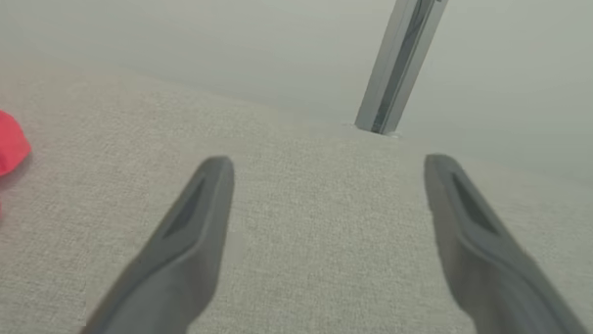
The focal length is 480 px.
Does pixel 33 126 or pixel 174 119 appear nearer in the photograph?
pixel 33 126

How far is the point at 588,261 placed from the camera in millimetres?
364

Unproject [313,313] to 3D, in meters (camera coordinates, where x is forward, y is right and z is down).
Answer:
(0.267, 0.009, 0.077)

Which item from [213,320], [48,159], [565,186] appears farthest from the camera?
[565,186]

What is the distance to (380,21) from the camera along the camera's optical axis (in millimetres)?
681

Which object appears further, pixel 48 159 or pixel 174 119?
pixel 174 119

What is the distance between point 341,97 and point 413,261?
0.46m

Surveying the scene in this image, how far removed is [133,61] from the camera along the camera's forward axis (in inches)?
29.39

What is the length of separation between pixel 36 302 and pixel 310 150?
0.24 m

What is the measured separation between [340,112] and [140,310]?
2.305 ft

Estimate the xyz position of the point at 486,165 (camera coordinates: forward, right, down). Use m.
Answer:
(0.495, 0.196, -0.001)

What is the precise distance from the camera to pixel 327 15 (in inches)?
26.89

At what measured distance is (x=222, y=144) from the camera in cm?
39.6

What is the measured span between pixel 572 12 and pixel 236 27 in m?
0.50

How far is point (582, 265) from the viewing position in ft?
1.17

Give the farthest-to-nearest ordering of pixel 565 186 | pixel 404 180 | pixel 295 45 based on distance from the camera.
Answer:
pixel 295 45
pixel 565 186
pixel 404 180

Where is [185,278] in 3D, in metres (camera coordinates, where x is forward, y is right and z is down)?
(0.083, -0.018, 0.018)

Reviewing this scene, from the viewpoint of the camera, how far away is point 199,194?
0.317 ft

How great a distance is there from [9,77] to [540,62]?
68.3cm

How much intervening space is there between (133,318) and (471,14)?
2.336 ft

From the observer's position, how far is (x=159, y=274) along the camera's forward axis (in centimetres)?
7.9

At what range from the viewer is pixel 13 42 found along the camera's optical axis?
29.47 inches

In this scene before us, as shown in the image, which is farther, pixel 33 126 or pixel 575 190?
pixel 575 190
